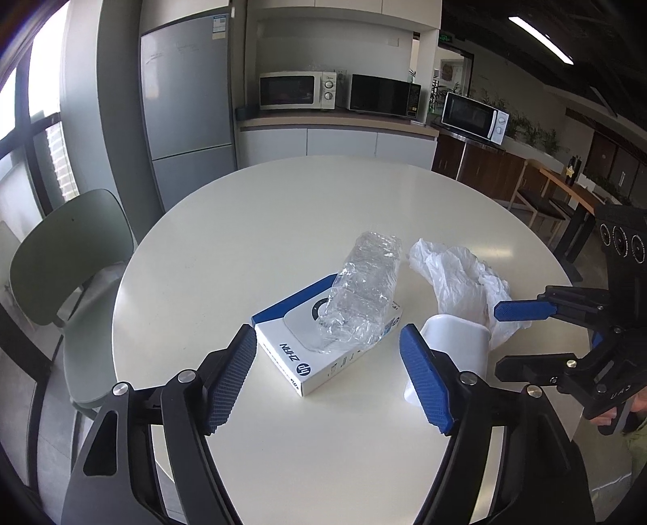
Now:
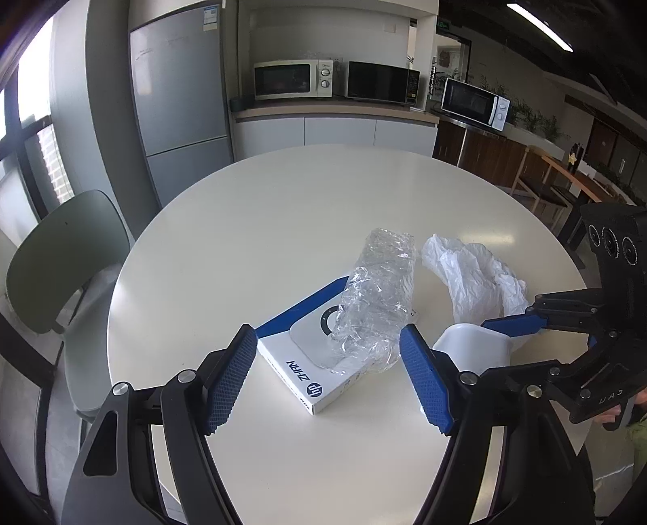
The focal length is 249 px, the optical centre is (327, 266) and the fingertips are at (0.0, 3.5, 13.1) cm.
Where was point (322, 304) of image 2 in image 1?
[313, 296]
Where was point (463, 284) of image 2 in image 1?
[446, 283]
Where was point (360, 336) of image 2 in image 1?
[345, 319]
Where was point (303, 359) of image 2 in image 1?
[294, 342]
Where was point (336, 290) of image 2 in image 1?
[327, 285]
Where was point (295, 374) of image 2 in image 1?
[286, 355]
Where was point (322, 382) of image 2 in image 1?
[310, 362]
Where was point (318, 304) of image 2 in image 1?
[310, 296]
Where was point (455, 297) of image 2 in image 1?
[440, 295]
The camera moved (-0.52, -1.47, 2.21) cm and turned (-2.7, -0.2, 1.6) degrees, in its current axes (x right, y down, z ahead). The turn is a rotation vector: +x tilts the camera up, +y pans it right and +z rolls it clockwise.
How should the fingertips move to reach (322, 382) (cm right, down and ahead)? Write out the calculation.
In image 1: (310, 362)
Lens distortion: too large to triangulate
Depth by eye ≈ 15.2 cm
Right of the camera ≈ -0.4 cm
Down from the camera ≈ 7.7 cm
Offset = (right, down, depth) − fingertips = (-0.4, 7.7, 15.2) − (0.0, 3.5, 13.1) = (-0.4, 4.2, 2.1) cm
Between the fingers? no
